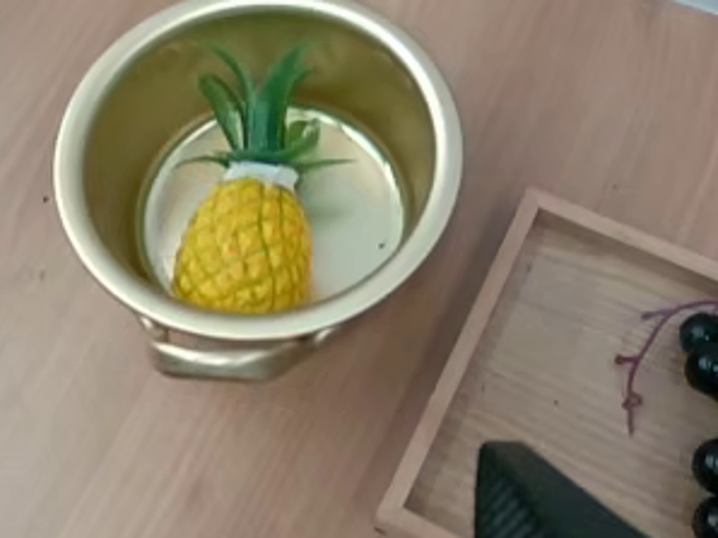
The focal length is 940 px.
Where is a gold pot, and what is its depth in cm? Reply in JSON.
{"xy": [138, 119], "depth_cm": 42.8}
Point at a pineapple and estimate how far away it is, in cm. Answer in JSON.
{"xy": [246, 252], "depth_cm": 37.2}
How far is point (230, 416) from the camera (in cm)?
40.5
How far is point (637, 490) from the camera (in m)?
0.37
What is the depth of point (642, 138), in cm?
45.3
